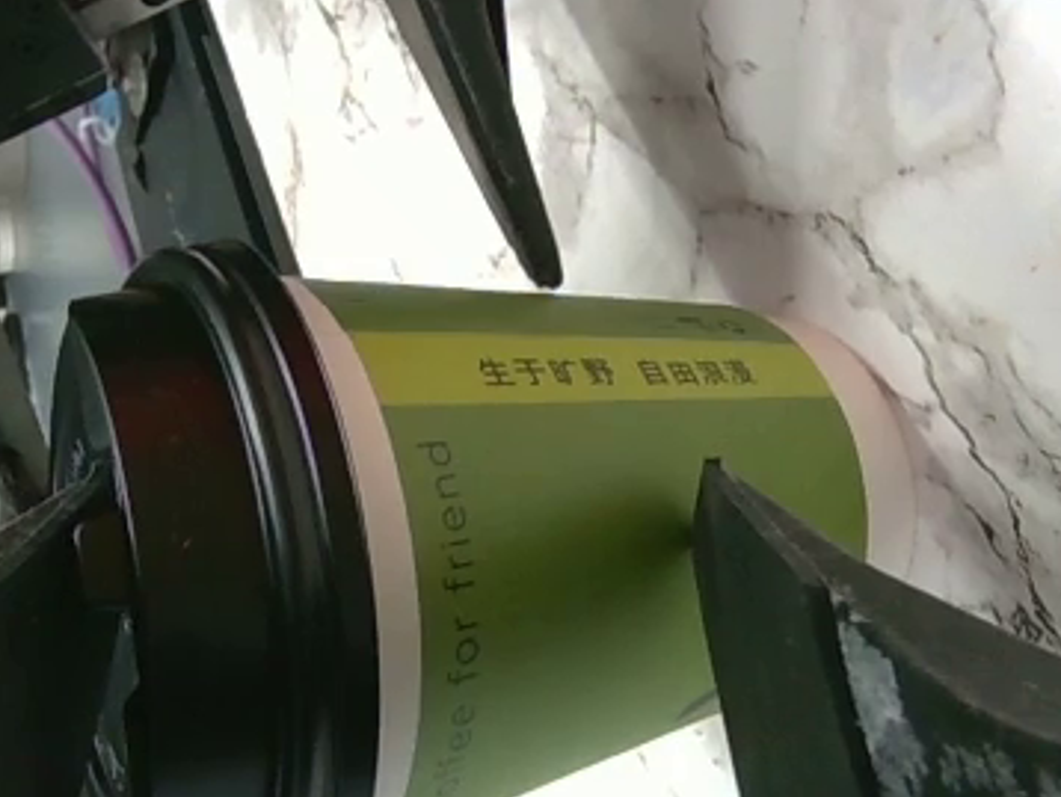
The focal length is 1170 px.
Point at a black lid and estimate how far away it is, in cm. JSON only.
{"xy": [232, 765], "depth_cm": 12.4}
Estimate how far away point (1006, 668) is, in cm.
8.5
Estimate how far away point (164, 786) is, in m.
0.12
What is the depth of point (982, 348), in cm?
17.1
